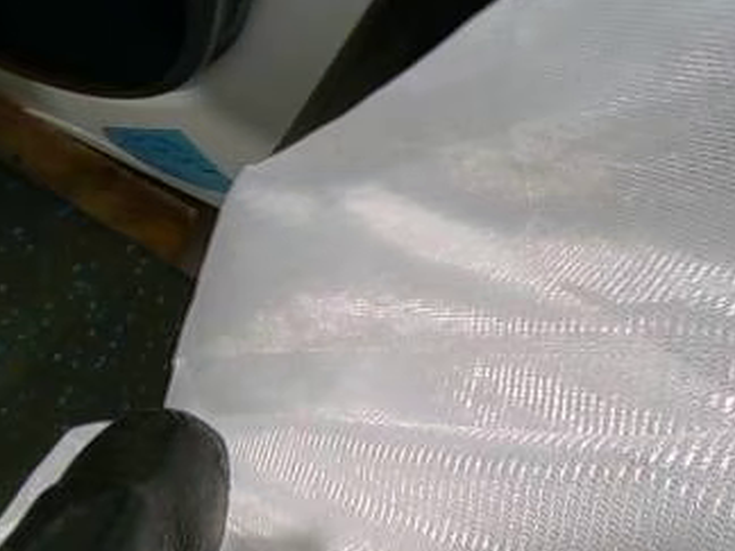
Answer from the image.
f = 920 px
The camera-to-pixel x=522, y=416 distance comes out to 5.8 inches.
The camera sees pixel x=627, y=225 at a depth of 6.1 inches.
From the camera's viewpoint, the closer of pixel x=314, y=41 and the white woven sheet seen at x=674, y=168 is the white woven sheet seen at x=674, y=168.
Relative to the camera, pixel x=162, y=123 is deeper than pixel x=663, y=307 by 18.5 inches.
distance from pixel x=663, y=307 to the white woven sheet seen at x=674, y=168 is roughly 0.9 inches
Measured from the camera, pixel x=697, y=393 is 4.9 inches away.
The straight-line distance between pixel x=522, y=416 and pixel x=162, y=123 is 19.8 inches.
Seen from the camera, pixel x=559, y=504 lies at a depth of 5.0 inches.
